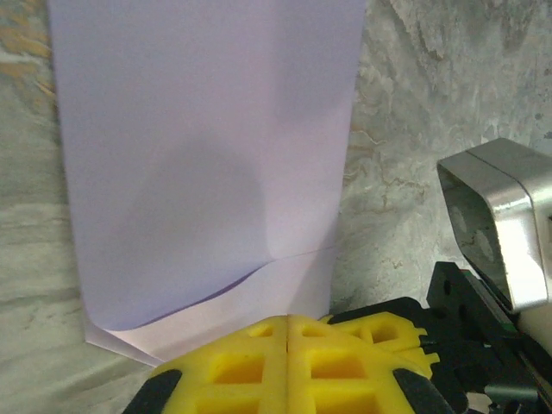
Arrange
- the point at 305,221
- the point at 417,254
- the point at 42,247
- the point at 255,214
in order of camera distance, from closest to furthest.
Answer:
the point at 42,247
the point at 255,214
the point at 305,221
the point at 417,254

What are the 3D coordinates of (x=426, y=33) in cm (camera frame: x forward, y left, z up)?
(17.5, -7.6, 9.1)

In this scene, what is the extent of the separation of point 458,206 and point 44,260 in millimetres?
121

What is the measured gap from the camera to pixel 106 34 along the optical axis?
0.230 feet

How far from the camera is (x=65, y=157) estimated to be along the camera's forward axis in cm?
7.0

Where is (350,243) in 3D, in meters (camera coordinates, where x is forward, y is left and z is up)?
(0.163, -0.034, -0.017)

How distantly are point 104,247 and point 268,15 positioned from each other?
7.9cm

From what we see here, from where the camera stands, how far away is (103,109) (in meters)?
0.07

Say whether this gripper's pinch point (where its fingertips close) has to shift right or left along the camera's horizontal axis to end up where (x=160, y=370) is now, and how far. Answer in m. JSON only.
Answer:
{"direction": "left", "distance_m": 0.024}

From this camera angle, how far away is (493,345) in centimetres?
11.4

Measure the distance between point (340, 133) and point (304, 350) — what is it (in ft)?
0.30

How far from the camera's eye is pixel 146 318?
0.09 m

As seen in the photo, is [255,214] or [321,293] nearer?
[255,214]

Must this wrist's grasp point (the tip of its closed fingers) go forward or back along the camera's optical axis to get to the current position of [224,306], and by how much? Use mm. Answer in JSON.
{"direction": "forward", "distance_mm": 19}

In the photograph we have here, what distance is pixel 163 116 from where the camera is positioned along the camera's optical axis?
0.08 m

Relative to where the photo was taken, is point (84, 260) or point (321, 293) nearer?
point (84, 260)

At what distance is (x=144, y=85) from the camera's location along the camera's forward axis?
7.8 centimetres

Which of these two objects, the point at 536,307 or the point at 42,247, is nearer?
the point at 42,247

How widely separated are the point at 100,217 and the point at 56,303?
2.1 centimetres

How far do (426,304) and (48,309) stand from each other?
0.27 metres

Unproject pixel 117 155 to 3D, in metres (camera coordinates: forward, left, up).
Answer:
(0.077, 0.037, 0.012)

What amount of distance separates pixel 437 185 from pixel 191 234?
0.637 ft

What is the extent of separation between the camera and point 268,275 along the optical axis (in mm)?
124

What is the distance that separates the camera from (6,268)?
66 millimetres

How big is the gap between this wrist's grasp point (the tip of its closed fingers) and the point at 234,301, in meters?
0.03

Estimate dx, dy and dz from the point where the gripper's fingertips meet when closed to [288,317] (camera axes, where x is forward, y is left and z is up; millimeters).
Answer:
(-6, -1, 7)

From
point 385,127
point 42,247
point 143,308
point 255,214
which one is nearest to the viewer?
point 42,247
